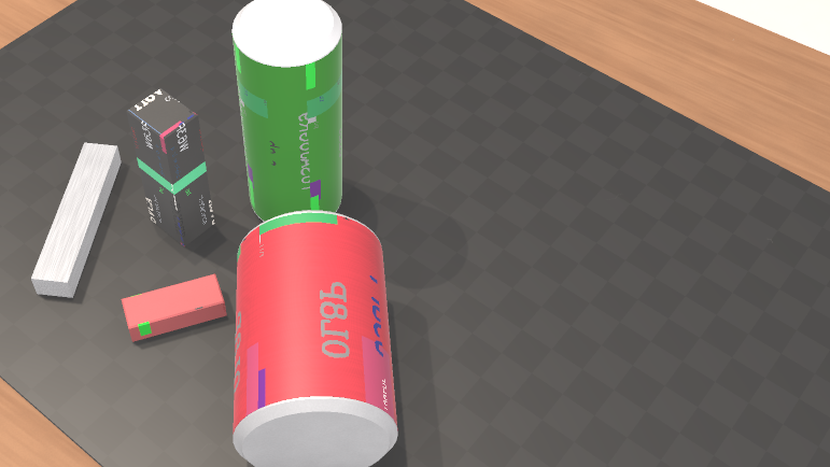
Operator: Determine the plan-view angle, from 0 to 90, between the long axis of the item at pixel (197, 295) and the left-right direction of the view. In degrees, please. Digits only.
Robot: 21
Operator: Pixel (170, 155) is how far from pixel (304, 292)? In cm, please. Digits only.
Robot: 10.8
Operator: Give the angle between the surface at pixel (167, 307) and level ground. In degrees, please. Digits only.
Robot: 0
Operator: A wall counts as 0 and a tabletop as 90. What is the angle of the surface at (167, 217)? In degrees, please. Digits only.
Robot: 0
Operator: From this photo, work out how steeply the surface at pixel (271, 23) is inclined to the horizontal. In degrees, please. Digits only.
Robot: 0
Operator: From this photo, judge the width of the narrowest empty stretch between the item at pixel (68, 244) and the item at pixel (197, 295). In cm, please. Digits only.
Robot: 3.1
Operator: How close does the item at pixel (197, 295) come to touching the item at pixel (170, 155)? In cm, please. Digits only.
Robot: 3.2
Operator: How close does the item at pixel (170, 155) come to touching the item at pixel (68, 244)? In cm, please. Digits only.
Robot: 2.8
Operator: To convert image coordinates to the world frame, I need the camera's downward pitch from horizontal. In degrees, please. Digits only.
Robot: 52
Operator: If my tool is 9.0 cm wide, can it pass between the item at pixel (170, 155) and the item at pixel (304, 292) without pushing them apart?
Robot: no
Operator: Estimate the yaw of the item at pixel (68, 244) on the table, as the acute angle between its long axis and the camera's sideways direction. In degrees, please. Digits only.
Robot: 85
